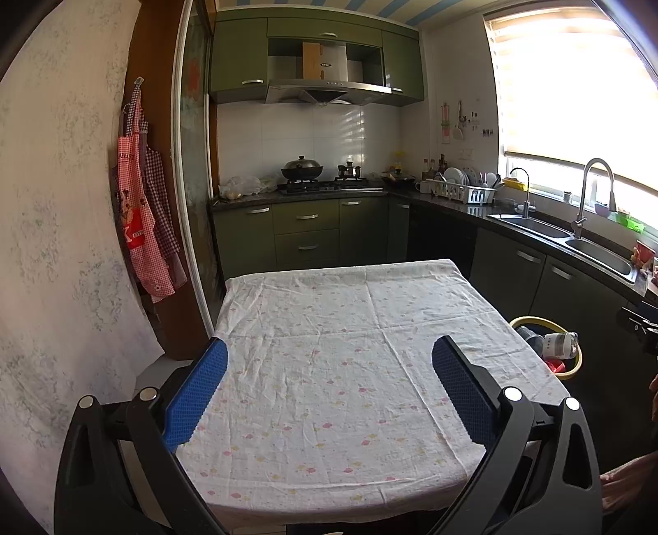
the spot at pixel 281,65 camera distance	1.587 meters
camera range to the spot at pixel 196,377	0.083 meters
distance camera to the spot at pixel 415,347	0.404 meters
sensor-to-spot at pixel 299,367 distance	0.375 meters
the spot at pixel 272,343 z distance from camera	0.429 meters
